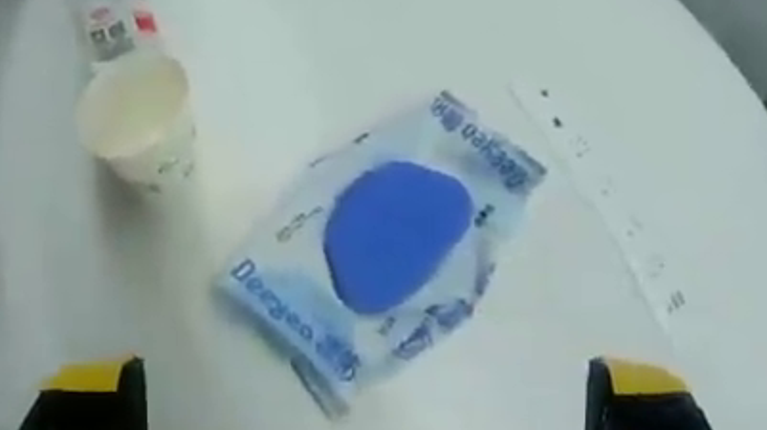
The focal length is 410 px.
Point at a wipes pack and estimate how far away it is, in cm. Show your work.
Position in the image: (370, 262)
Edges: (320, 159), (461, 320)
Size in the image = sqrt((461 - 320)^2 + (320 - 159)^2) = 214 px
True size ≈ 13.5 cm
Depth = focal length * true size / size in the image = 410 * 13.5 / 214 = 25.9 cm
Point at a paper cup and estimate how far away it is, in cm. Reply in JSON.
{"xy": [132, 111], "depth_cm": 19.1}
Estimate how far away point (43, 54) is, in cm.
30.0
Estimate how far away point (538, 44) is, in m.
0.390
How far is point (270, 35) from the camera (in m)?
0.339
